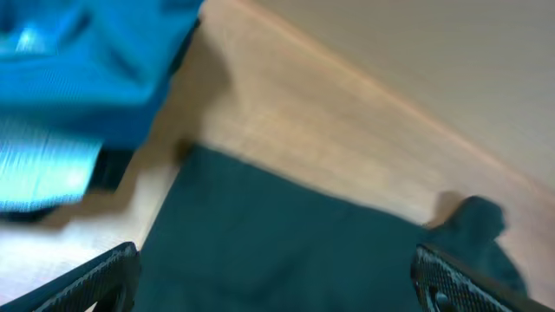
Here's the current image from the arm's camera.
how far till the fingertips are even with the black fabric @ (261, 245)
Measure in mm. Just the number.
168
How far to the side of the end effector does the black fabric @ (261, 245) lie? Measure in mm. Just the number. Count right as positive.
-19
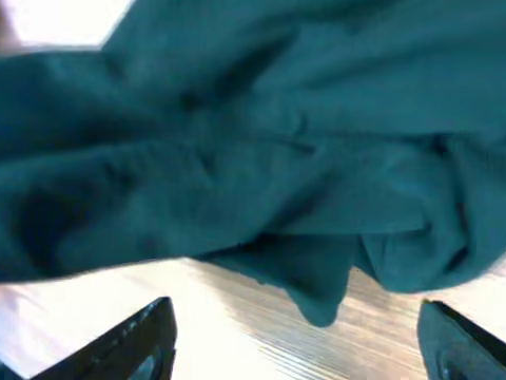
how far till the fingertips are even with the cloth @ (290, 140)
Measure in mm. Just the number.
132
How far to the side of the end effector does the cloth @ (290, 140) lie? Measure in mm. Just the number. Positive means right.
-9
